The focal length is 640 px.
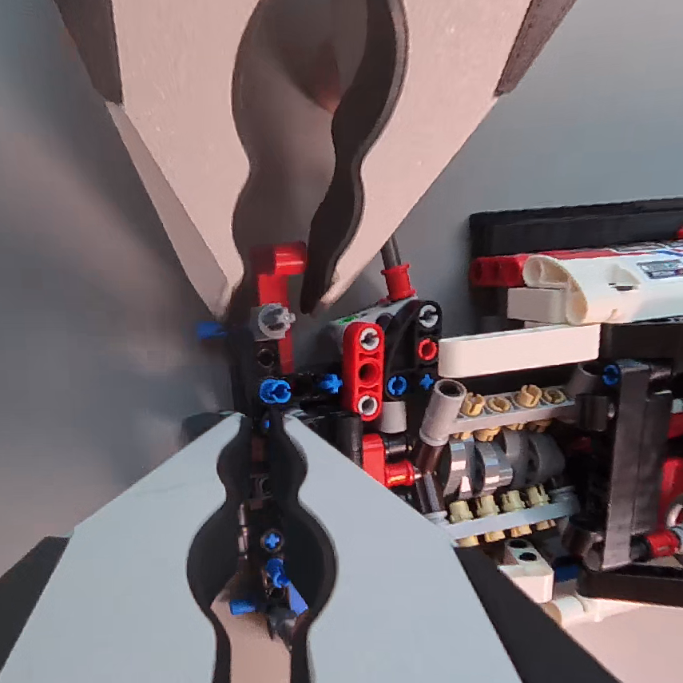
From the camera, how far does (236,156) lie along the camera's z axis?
12.3 centimetres

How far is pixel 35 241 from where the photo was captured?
15.3cm

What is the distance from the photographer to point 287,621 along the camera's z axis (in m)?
0.154

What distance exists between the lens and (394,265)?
17.1 centimetres

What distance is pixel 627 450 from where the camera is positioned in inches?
6.32

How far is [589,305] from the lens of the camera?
0.156m

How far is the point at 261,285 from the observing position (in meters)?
0.156

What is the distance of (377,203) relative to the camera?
0.455 feet
